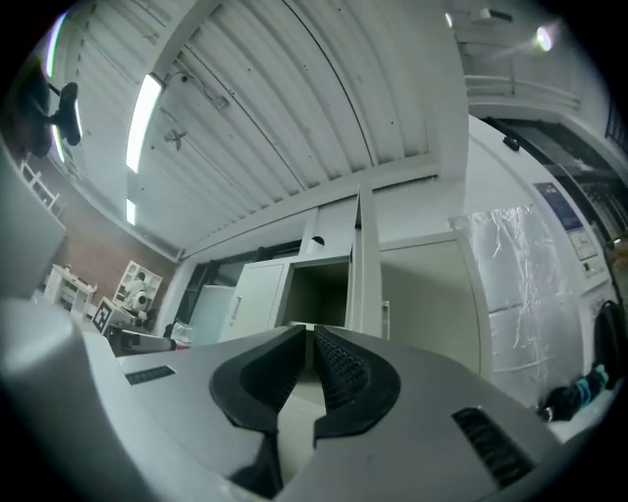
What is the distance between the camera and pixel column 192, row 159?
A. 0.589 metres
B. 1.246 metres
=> B
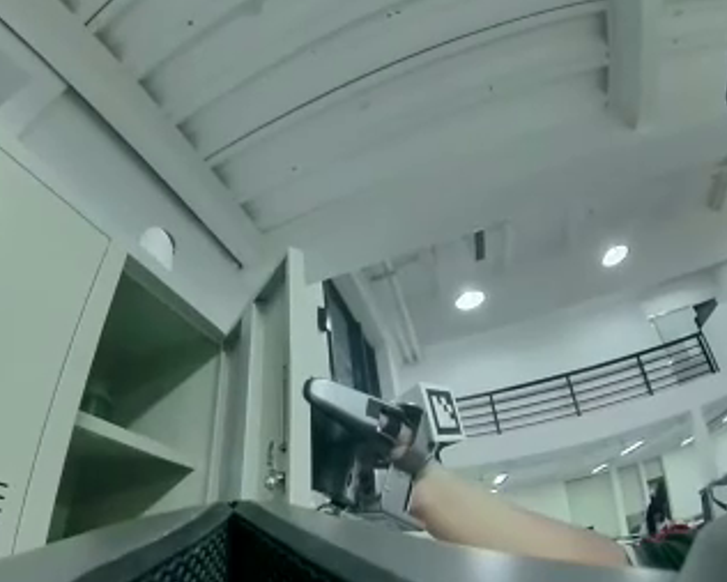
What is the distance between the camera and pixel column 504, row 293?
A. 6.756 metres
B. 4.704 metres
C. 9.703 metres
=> A
